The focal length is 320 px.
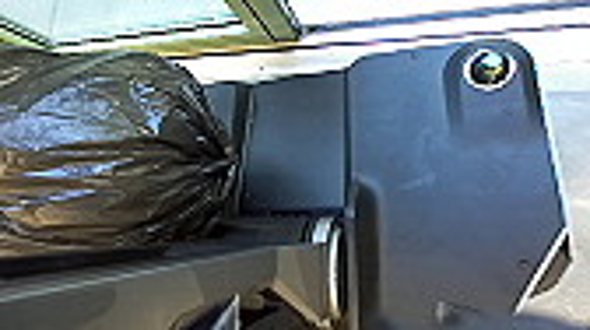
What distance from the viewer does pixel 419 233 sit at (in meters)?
0.388

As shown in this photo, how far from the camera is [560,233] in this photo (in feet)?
1.108

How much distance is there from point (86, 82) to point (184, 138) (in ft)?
0.320

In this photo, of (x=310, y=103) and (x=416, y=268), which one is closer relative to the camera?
(x=416, y=268)

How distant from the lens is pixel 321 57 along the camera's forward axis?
78.4 cm

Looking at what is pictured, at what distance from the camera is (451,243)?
1.231 ft

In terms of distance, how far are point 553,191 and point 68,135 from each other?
19.15 inches

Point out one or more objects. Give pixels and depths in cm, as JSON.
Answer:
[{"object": "bag", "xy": [93, 152], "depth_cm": 27.4}]

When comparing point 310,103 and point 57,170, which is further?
point 310,103

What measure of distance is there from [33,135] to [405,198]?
38.9cm

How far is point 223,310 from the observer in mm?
108

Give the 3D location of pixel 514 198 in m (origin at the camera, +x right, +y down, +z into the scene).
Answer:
(0.252, 0.038, 0.363)

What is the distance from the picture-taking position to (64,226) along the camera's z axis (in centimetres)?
27.6

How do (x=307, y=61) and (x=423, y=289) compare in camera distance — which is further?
(x=307, y=61)

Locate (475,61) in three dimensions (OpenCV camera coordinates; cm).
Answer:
(23.1, -13.2, 40.3)

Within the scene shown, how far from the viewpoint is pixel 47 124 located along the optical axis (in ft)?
0.864

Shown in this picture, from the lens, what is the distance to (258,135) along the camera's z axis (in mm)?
594

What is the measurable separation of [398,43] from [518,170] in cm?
44.5
